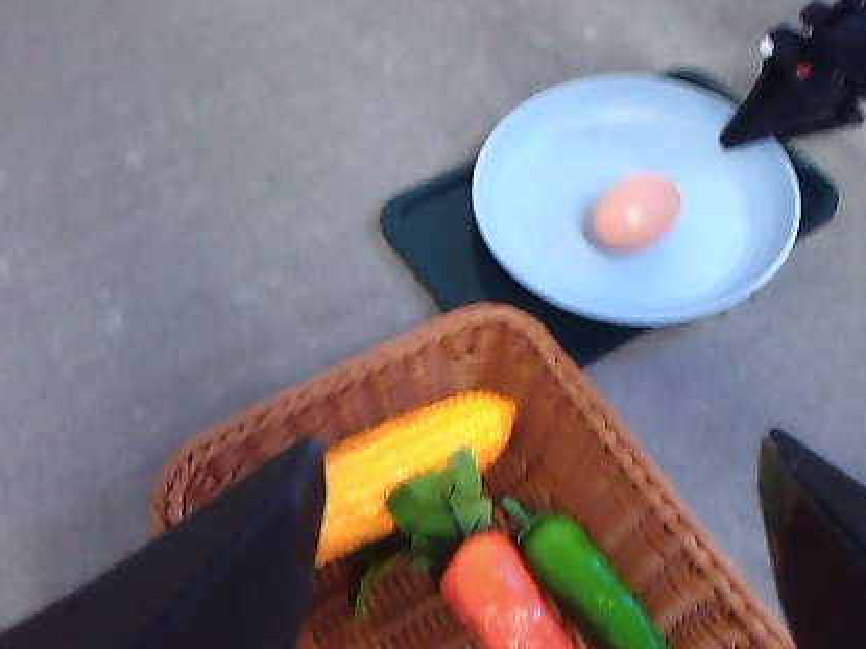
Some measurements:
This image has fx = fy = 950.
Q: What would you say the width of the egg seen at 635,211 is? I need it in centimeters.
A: roughly 6.4cm
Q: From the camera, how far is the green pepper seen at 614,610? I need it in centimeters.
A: Maybe 41.4cm.
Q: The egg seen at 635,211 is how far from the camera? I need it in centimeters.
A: Roughly 59.7cm from the viewpoint.
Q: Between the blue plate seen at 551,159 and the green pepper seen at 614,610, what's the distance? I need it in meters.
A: They're about 0.321m apart.
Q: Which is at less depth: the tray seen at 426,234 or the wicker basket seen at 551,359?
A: The wicker basket sits closer.
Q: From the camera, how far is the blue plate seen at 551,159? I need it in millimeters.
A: 651mm or so.
